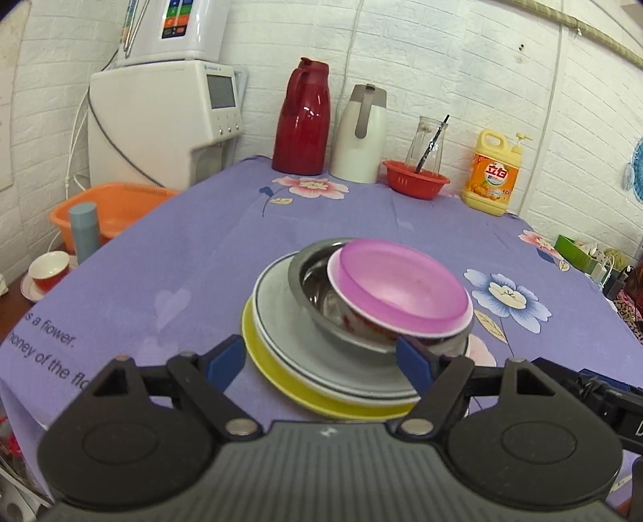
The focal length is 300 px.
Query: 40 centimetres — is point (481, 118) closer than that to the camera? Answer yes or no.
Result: no
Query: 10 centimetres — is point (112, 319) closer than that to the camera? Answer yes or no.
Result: no
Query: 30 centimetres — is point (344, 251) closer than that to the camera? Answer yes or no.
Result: yes
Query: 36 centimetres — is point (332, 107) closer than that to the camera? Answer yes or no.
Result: no
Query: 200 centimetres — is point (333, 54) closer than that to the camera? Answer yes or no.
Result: yes
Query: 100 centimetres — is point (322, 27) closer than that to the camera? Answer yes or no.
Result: yes
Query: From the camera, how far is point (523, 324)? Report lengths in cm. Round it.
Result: 32 centimetres
